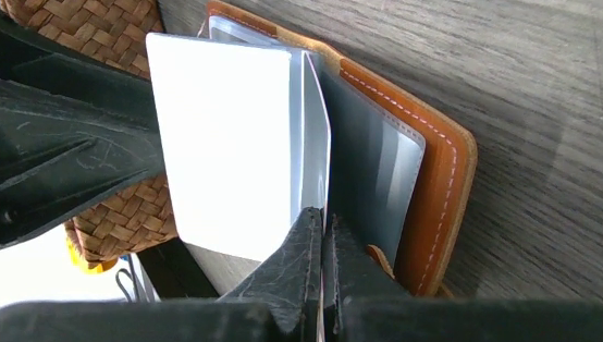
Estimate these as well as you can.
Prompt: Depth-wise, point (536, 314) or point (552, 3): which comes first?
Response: point (536, 314)

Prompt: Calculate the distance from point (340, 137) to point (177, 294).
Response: about 25.3 centimeters

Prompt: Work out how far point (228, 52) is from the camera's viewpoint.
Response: about 17.1 centimeters

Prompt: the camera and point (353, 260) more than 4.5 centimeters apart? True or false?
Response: true

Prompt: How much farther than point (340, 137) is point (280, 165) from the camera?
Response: about 3.9 centimeters

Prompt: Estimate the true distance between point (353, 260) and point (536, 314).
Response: about 6.7 centimeters

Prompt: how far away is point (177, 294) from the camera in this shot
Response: about 35.4 centimeters

